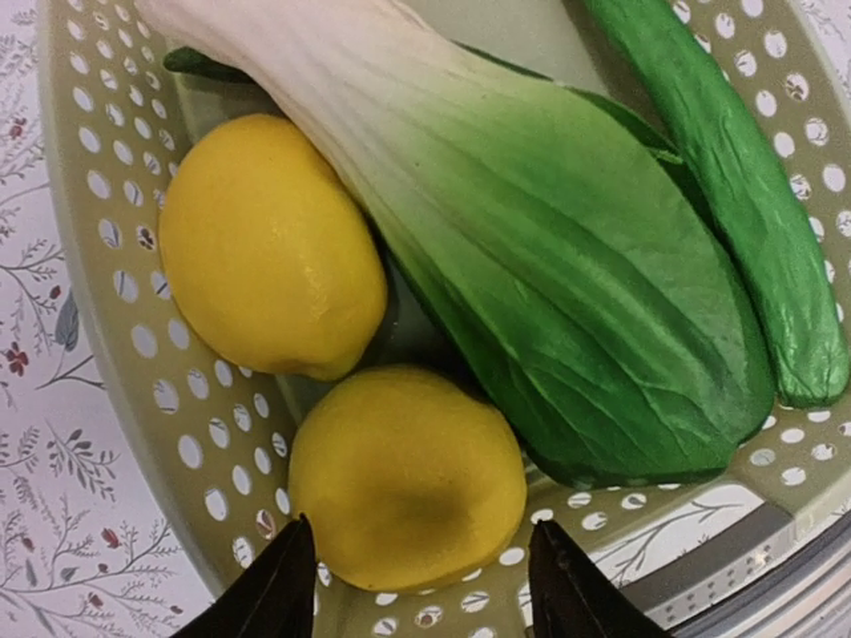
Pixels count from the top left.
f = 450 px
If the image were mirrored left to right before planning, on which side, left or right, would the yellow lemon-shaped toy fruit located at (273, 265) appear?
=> right
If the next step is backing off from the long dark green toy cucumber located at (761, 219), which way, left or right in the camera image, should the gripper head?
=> left
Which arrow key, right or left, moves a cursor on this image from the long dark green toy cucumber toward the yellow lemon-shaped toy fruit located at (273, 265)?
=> left
